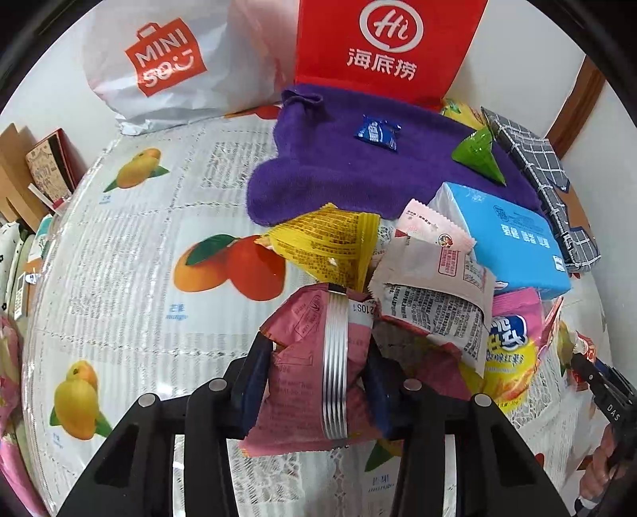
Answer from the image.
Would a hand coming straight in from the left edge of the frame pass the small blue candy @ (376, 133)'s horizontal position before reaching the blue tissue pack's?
yes
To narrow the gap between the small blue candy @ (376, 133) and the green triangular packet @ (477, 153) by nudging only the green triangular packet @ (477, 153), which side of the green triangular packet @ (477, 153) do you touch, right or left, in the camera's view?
right
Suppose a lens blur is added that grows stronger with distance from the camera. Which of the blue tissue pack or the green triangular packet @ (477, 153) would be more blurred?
the green triangular packet
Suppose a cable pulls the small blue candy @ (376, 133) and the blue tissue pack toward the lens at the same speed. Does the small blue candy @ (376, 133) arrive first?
no
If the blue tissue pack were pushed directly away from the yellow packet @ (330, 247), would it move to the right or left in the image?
right
